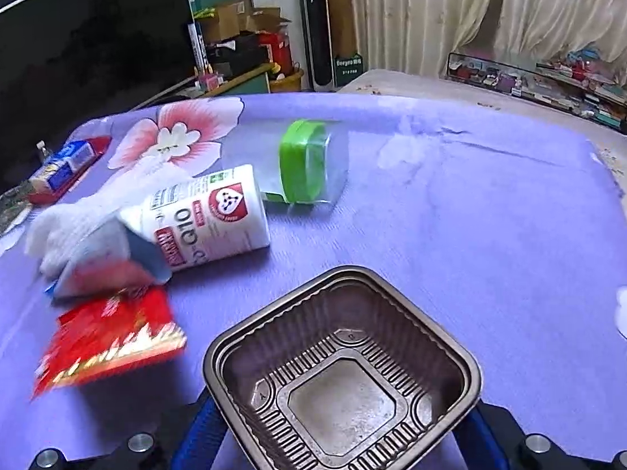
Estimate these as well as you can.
Which way would a fan aimed from the red wrapper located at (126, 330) at the green lid push the air, left or right as seen by the camera?
right
Which way does the red wrapper slide in the picture if it's pulled away from the green lid, right or left?
left
